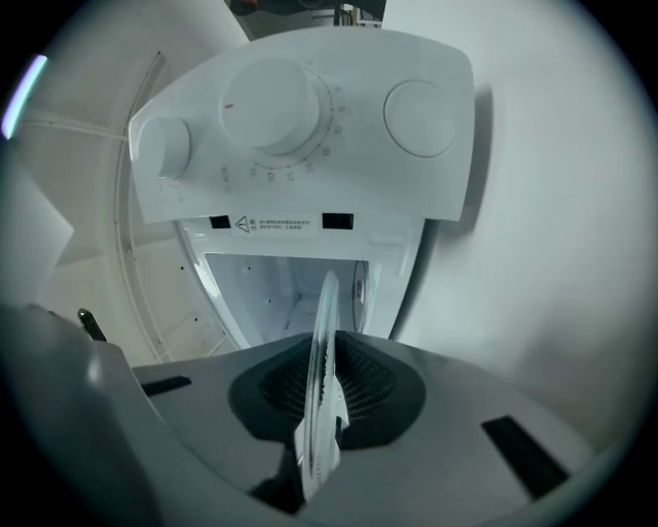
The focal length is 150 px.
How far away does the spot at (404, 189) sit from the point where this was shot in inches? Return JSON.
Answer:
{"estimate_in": 2.7}
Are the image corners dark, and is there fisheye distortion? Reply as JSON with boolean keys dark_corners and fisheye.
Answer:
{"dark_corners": true, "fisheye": true}
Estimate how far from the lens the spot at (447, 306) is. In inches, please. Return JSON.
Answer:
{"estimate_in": 3.8}
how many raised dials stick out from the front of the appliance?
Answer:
There are two raised dials.
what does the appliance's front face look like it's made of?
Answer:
Smooth white plastic
